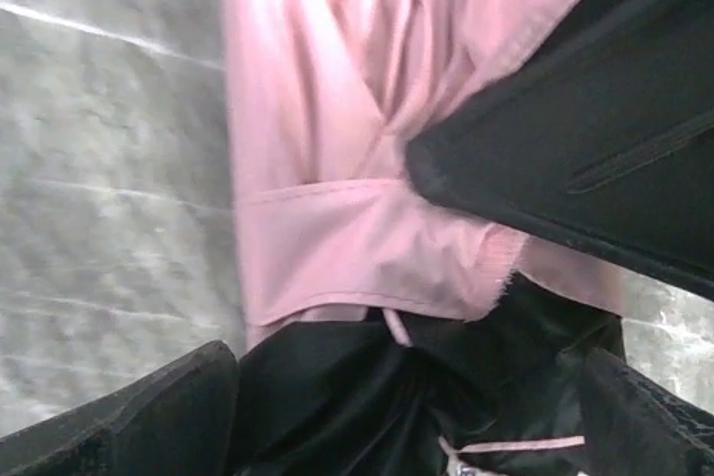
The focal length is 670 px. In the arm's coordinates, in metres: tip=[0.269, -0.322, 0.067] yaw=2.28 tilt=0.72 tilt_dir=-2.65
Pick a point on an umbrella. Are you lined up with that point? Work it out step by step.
Umbrella: pixel (429, 318)
Where the gripper would land if lowered straight down: (407, 361)
Offset right in the picture ≈ 0.005 m
Offset up in the picture ≈ 0.010 m
Picture right, in the arm's axes = (cos(yaw), sin(yaw)) = (cos(2.28), sin(2.28)) = (-0.651, 0.759)
Picture up, in the arm's axes = (-sin(yaw), cos(yaw)) = (-0.759, -0.651)
Move = offset right × picture right + offset up × picture up = 0.005 × (-0.651, 0.759) + 0.010 × (-0.759, -0.651) = (-0.011, -0.003) m
New position = tip + move = (0.269, -0.322) + (-0.011, -0.003) = (0.258, -0.325) m
Length of the move = √((-0.011)² + (-0.003)²) = 0.011 m
Lined up (within 0.02 m)? 0.011 < 0.02, so yes
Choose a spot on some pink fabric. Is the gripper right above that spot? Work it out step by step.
Pink fabric: pixel (384, 17)
Where the gripper would land if lowered straight down: (407, 361)
Offset right in the picture ≈ -0.004 m
Offset up in the picture ≈ 0.075 m
Picture right, in the arm's axes = (cos(yaw), sin(yaw)) = (cos(2.28), sin(2.28)) = (-0.651, 0.759)
Picture up, in the arm's axes = (-sin(yaw), cos(yaw)) = (-0.759, -0.651)
Move = offset right × picture right + offset up × picture up = -0.004 × (-0.651, 0.759) + 0.075 × (-0.759, -0.651) = (-0.054, -0.052) m
New position = tip + move = (0.269, -0.322) + (-0.054, -0.052) = (0.215, -0.374) m
Length of the move = √((-0.054)² + (-0.052)²) = 0.075 m
Lined up (within 0.02 m)? 0.075 ≥ 0.02, so no
